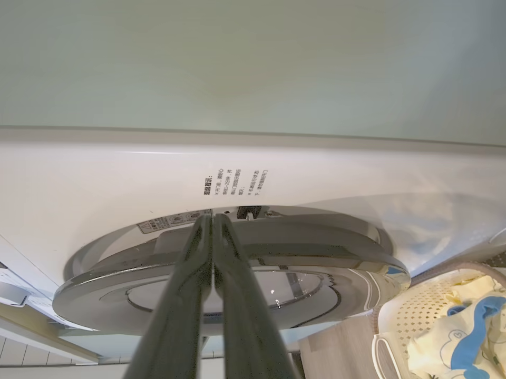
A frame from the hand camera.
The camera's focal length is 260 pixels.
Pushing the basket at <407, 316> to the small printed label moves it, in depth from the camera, closer
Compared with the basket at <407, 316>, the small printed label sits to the left in the photo.
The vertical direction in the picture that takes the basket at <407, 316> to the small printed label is up.
